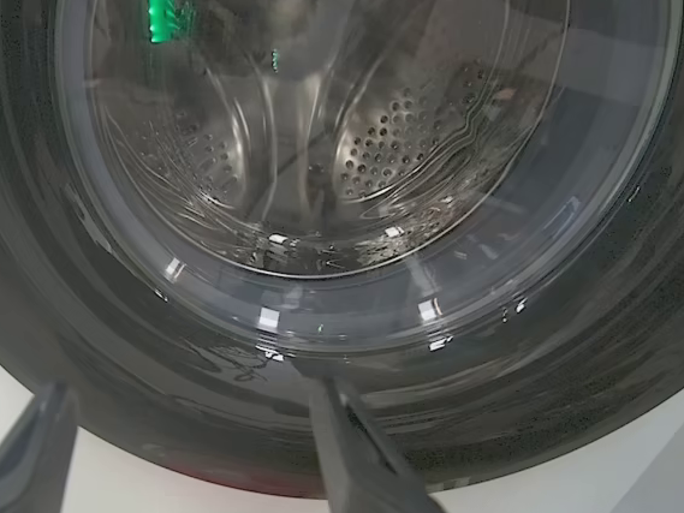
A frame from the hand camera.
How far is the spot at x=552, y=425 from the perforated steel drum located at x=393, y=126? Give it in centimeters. 19.6 centimeters
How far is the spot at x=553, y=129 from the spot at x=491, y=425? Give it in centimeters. 16.9 centimeters
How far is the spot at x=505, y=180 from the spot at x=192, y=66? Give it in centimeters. 18.3 centimeters
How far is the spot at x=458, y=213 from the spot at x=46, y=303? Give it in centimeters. 24.1 centimeters
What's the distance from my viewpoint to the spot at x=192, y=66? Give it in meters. 0.305 meters
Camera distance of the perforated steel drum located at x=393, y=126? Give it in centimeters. 33.7 centimeters
